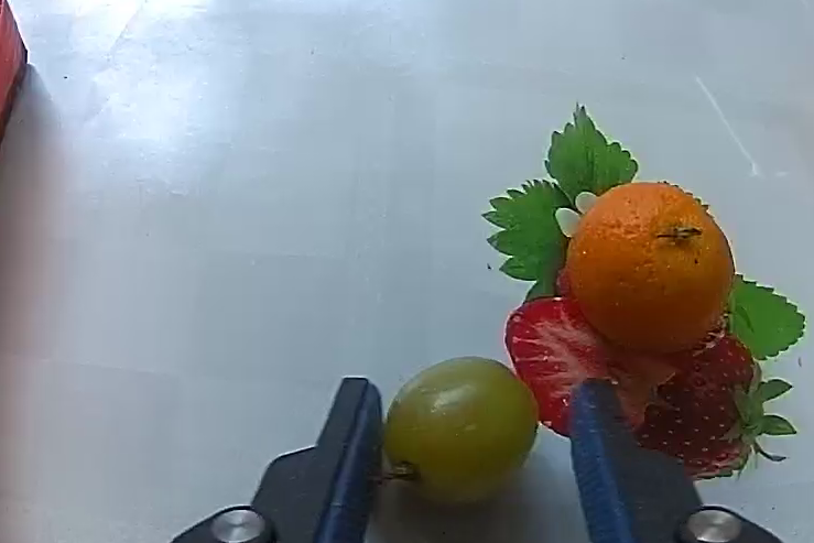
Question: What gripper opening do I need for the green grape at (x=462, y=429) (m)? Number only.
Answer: 0.025

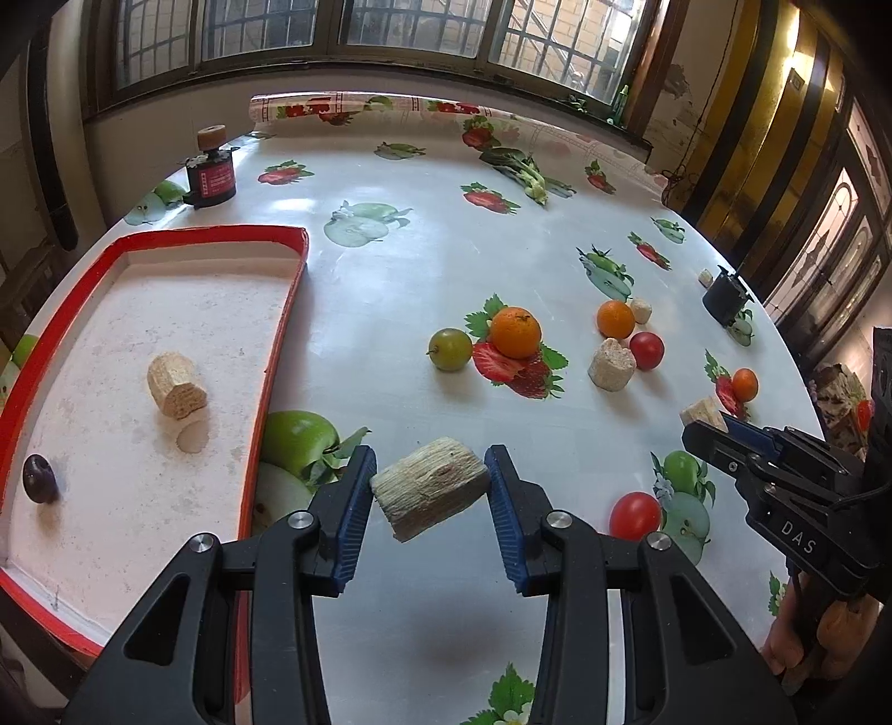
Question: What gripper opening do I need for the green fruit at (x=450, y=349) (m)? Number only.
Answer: 0.027

